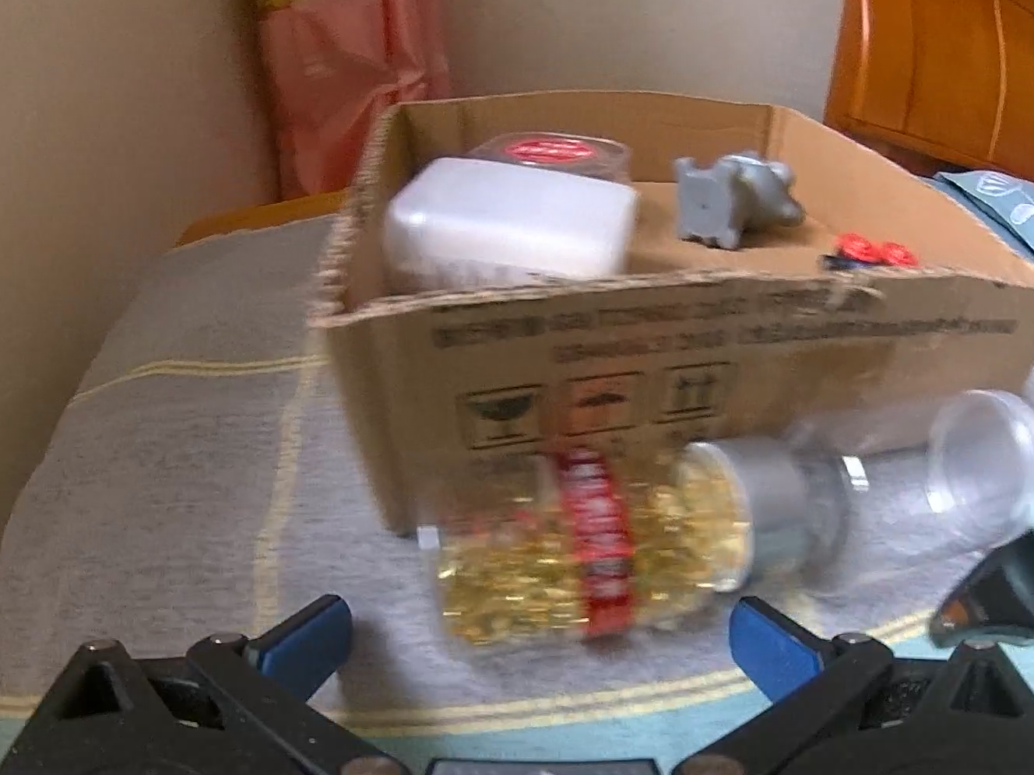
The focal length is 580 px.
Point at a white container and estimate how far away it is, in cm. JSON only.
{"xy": [468, 220], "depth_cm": 18.4}
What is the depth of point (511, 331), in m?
0.119
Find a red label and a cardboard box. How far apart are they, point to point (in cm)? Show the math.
Red label: at (593, 505), depth ≈ 12.2 cm
Cardboard box: at (701, 343), depth ≈ 13.1 cm
Offset in the image plane ≈ 4.6 cm
Depth offset = 13.1 - 12.2 = 0.9 cm
Total distance = √(offset in the image plane² + depth offset²) = √(4.6² + 0.9²) = 4.7 cm
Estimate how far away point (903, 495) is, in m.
0.177
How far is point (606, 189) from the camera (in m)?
0.198
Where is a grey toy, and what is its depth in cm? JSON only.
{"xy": [740, 196], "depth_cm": 24.1}
